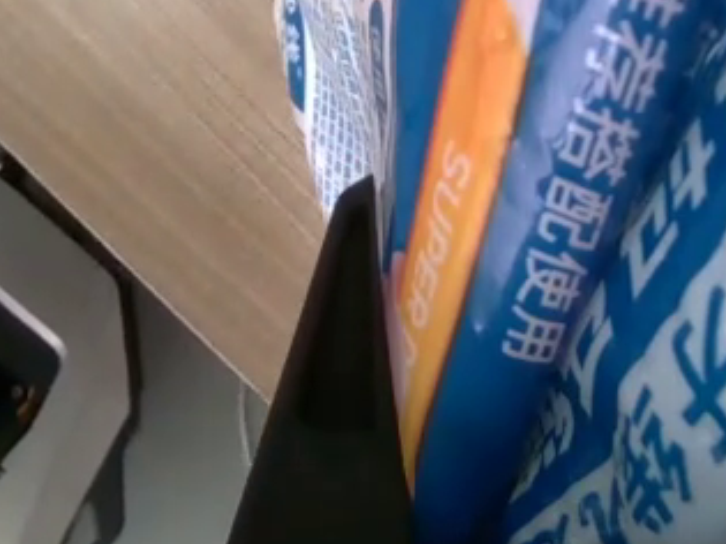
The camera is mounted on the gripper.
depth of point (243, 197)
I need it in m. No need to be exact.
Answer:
0.33 meters.
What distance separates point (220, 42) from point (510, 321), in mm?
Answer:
297 millimeters.
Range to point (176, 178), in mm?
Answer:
324 millimeters.
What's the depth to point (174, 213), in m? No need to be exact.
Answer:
0.32 meters.
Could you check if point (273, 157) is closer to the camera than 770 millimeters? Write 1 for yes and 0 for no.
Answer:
1
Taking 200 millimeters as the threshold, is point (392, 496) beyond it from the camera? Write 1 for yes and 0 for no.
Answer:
0
